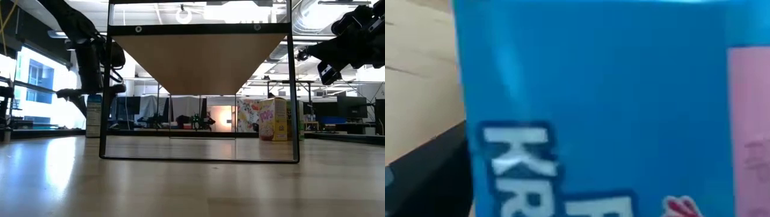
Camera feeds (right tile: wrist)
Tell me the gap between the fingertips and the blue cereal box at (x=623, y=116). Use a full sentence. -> From the end effector fingertips to the blue cereal box at (x=623, y=116) it is 5.1 cm.
